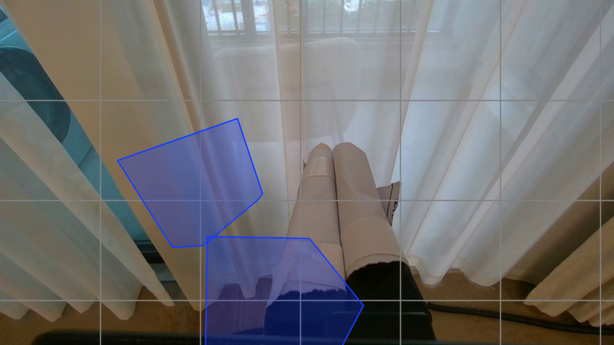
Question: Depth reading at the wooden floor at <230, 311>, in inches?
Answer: The wooden floor at <230, 311> is at a depth of 47.1 inches.

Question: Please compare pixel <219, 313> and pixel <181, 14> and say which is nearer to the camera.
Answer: When pixel <219, 313> and pixel <181, 14> are compared by distance to the camera, the closer is pixel <181, 14>.

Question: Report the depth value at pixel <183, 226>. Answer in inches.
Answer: Pixel <183, 226> is at a depth of 34.0 inches.

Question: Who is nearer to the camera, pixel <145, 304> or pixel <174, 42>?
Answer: In the depth comparison of pixel <145, 304> and pixel <174, 42>, the closer one is pixel <174, 42>.

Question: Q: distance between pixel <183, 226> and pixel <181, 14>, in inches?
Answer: The real-world distance between pixel <183, 226> and pixel <181, 14> is approximately 22.0 inches.

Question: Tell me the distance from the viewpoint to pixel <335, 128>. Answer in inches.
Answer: The distance from the camera to pixel <335, 128> is 27.8 inches.

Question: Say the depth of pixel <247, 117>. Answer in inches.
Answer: From the viewpoint of this photo, pixel <247, 117> is 27.5 inches away.

